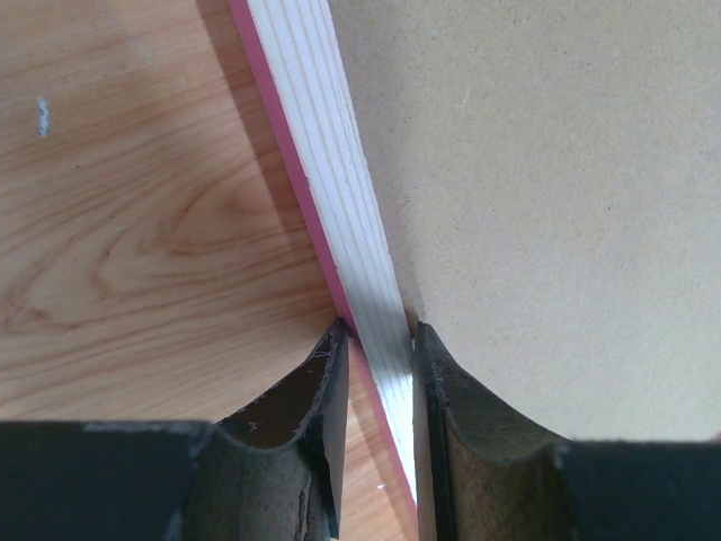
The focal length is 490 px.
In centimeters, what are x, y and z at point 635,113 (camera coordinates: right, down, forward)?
(8.9, -5.1, 15.2)

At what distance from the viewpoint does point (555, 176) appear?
15.1 centimetres

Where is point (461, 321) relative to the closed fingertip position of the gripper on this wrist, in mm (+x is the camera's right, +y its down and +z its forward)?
(28, -1, 16)

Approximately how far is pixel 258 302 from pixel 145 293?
2.9 centimetres

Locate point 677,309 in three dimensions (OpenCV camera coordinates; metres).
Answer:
(0.150, 0.018, 0.221)

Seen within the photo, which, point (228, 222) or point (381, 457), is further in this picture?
point (381, 457)

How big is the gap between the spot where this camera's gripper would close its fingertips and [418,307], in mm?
15

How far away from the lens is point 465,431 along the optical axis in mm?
70

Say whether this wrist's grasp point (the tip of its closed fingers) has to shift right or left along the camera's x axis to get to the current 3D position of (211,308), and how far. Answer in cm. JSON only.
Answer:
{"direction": "left", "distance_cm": 4.6}

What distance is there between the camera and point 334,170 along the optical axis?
118 mm

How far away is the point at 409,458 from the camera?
18.3cm

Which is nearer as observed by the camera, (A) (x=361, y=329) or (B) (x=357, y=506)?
(A) (x=361, y=329)

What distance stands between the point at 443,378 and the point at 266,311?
60 mm

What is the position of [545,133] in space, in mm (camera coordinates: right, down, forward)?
(55, -41, 141)

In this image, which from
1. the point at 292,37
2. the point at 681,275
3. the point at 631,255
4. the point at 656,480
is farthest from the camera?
the point at 681,275

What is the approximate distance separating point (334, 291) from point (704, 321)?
0.685 ft

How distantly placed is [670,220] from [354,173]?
0.140 meters

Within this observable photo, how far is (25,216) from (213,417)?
7.6 centimetres

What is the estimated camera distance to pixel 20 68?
0.093 metres

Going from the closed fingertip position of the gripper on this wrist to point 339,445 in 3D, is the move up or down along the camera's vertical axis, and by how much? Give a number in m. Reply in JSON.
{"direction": "down", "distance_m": 0.021}

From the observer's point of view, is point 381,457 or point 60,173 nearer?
point 60,173

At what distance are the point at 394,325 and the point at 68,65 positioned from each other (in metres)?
0.101

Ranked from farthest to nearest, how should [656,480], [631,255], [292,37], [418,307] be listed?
[631,255] → [418,307] → [292,37] → [656,480]

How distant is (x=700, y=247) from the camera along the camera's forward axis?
0.669 ft

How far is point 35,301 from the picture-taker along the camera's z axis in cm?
11.3

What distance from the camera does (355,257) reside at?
0.131 metres

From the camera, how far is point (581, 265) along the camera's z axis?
0.580 ft
